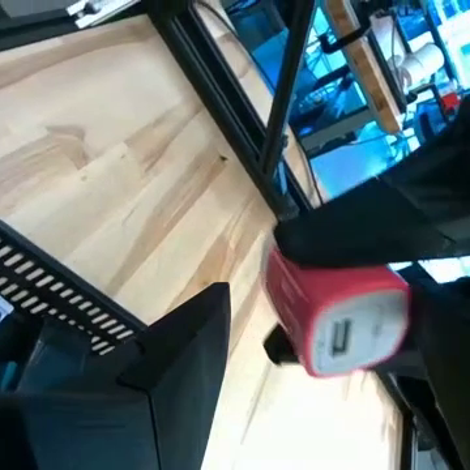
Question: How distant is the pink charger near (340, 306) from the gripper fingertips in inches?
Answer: I estimate 0.5 inches.

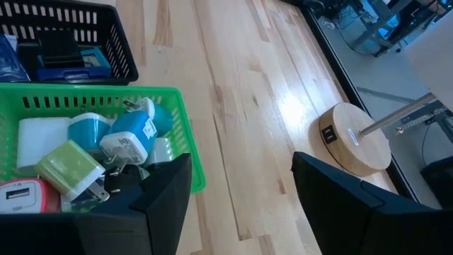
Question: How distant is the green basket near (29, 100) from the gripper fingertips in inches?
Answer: I estimate 7.7 inches.

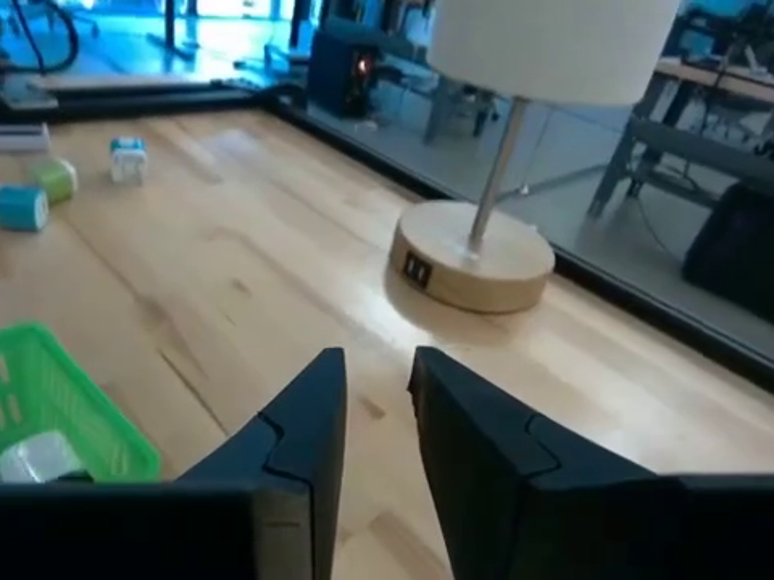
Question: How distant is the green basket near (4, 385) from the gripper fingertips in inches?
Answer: I estimate 8.8 inches.

